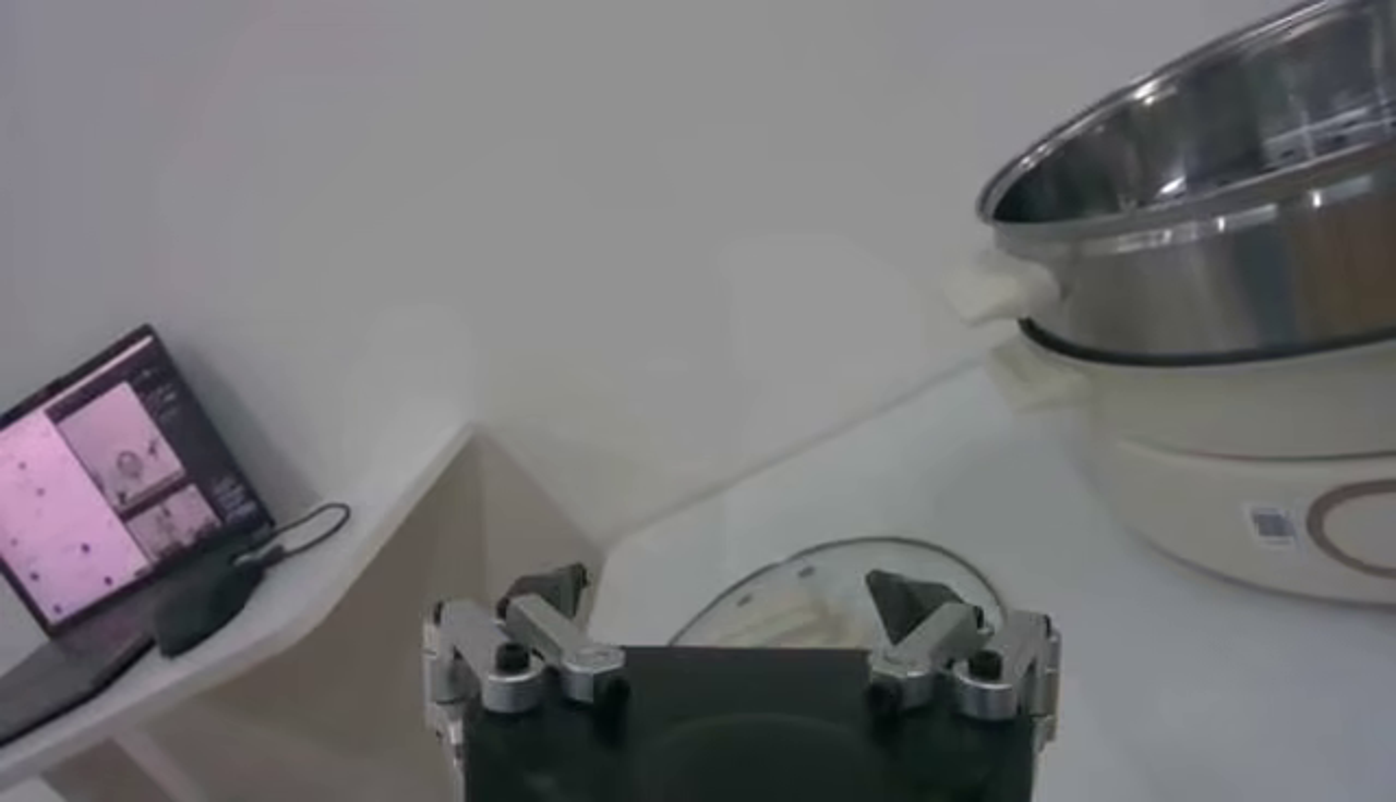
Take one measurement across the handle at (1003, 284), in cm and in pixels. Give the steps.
Actual span ≈ 4.4 cm
Edges: (956, 308), (1039, 266)
Span in pixels = √((1039 - 956)² + (308 - 266)²) = 93 px
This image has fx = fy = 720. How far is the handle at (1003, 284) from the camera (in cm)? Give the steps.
Distance = focal length × actual span / span in pixels = 720 × 4.4 / 93 = 34.1 cm
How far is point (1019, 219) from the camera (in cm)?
44.1
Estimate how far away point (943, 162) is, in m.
0.671
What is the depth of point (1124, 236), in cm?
29.7
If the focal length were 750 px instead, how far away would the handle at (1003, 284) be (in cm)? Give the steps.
Distance = focal length × actual span / span in pixels = 750 × 4.4 / 93 = 35.5 cm
